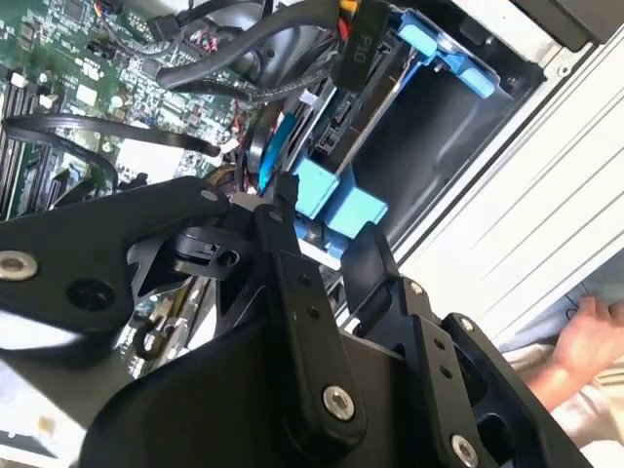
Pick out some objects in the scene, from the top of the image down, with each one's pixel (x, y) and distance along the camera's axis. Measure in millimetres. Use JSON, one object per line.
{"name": "black cable", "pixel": [324, 14], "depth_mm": 103}
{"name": "black power connector", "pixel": [168, 27], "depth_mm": 250}
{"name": "black cable", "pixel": [231, 32], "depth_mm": 266}
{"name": "green circuit board", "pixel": [61, 47], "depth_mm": 277}
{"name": "black cable", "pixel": [170, 47], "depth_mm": 276}
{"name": "black cable", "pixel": [309, 58], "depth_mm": 214}
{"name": "black cable", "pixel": [248, 93], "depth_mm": 168}
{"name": "black cable", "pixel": [31, 129], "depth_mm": 174}
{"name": "black cable", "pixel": [261, 130], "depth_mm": 210}
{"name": "black cable", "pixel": [240, 168], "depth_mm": 252}
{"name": "black cable", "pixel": [78, 193], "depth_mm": 293}

